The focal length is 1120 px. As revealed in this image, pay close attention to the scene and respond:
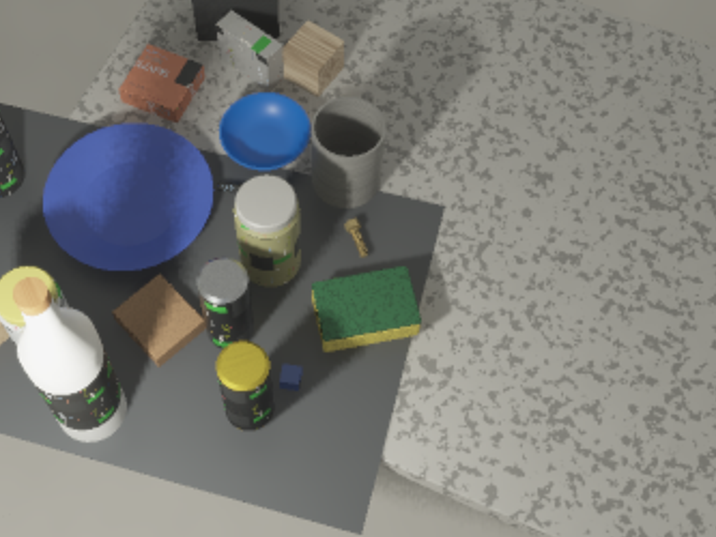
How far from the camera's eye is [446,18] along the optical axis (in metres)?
1.46

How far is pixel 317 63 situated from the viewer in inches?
53.37

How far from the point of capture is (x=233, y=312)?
45.39 inches

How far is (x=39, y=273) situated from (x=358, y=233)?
37.4 cm

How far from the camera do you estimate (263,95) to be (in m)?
1.36

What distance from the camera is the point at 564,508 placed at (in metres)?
1.18

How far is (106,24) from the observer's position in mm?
2271

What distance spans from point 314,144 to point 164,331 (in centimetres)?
26.7

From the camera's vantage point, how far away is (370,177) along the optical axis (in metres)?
1.29

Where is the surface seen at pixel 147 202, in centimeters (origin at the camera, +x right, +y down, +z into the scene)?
(-25.2, -7.8, 132.0)

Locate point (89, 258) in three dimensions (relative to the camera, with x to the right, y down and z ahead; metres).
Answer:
(-0.309, -0.011, 1.265)

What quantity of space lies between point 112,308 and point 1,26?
1226mm

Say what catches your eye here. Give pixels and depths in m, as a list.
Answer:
- bowl [265, 132]: 1.370 m
- can [246, 385]: 1.086 m

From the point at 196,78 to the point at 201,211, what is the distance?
0.19 m

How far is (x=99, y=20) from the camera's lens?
7.465 ft
